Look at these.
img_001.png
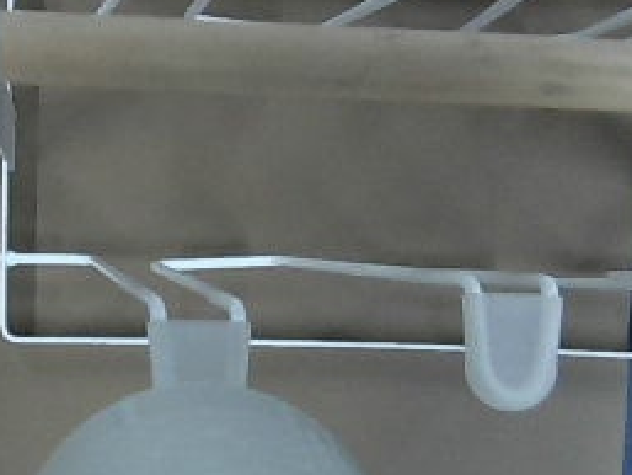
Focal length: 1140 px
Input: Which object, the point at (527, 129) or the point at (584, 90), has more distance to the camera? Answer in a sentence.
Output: Between the point at (527, 129) and the point at (584, 90), the more distant from the lens is the point at (527, 129).
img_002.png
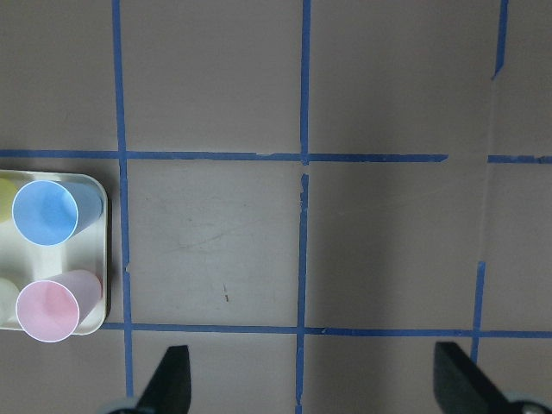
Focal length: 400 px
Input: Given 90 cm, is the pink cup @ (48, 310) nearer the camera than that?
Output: yep
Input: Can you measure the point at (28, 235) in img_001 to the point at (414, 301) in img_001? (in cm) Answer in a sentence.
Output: The point at (28, 235) in img_001 and the point at (414, 301) in img_001 sit about 13.4 cm from each other.
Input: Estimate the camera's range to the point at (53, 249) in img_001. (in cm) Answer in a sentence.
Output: From the look of it, the point at (53, 249) in img_001 is 37.4 cm from the camera.
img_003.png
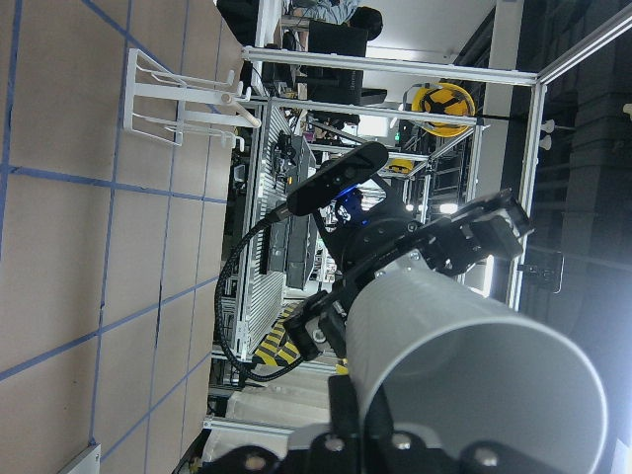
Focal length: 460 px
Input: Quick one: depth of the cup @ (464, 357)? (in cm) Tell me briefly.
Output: The scene depth at the cup @ (464, 357) is 21.9 cm.
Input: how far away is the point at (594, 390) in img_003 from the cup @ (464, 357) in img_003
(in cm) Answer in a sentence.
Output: Measured point to point, the cup @ (464, 357) in img_003 and the point at (594, 390) in img_003 are 6.9 cm apart.
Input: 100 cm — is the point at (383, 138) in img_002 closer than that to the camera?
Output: yep
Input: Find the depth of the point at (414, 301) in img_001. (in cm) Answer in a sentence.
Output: The point at (414, 301) in img_001 sits 40.1 cm from the camera.
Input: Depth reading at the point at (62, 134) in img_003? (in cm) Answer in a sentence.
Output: The depth of the point at (62, 134) in img_003 is 50.2 cm.
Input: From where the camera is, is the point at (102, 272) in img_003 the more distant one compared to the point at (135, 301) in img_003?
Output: nope
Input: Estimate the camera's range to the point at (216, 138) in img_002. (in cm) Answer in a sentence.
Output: The point at (216, 138) in img_002 sits 52.4 cm from the camera.
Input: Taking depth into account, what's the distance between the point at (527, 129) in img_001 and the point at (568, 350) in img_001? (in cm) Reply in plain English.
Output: Straight-line distance, the point at (527, 129) in img_001 to the point at (568, 350) in img_001: 7.8 cm.
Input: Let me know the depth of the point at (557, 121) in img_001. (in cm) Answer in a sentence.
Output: The range from the camera to the point at (557, 121) in img_001 is 41.3 cm.
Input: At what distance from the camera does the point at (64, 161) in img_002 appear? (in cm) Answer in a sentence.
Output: Seen from the camera, the point at (64, 161) in img_002 lies at a depth of 53.3 cm.
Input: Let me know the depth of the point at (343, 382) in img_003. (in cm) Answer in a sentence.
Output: Measured from the camera, the point at (343, 382) in img_003 is 15.0 cm away.
